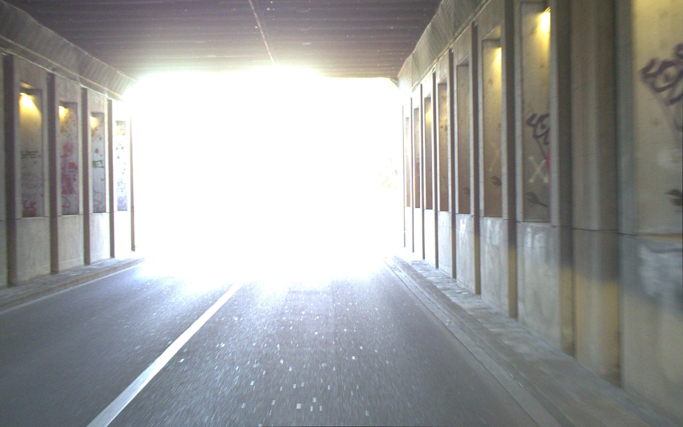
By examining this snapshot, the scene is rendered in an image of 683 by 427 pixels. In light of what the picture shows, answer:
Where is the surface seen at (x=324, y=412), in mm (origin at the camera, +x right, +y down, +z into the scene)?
(-106, 1429, 8610)

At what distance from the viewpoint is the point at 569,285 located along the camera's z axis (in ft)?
35.9

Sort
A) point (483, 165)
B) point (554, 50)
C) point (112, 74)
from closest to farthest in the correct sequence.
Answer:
1. point (554, 50)
2. point (483, 165)
3. point (112, 74)

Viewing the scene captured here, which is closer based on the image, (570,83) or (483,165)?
(570,83)

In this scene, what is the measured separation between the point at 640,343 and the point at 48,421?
4045 millimetres

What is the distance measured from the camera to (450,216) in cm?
2227

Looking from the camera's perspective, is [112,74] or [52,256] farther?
[112,74]

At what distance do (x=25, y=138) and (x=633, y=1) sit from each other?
1389cm

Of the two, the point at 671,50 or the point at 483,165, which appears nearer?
the point at 671,50

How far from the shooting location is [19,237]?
2016 cm

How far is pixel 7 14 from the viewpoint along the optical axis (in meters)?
18.9

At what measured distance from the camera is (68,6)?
20.2 meters

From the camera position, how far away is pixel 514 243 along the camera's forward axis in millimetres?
14208

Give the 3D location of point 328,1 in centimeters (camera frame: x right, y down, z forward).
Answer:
(-18, -332, 1968)

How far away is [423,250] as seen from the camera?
29.6 m

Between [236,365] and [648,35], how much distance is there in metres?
4.80

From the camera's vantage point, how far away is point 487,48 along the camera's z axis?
1708 centimetres

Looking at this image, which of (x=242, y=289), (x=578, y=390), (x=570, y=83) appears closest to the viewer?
(x=578, y=390)

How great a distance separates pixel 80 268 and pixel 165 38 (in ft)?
15.9

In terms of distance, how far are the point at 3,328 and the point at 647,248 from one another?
28.5ft

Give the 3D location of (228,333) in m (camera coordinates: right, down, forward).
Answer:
(-1.21, 1.35, 13.38)

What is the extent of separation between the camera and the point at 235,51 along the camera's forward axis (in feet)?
81.9

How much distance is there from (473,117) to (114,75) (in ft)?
38.1
